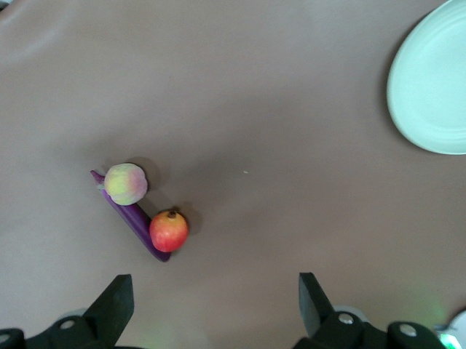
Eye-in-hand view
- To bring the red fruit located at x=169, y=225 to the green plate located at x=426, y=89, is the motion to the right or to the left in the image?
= right
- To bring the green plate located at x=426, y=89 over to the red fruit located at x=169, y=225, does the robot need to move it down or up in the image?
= down
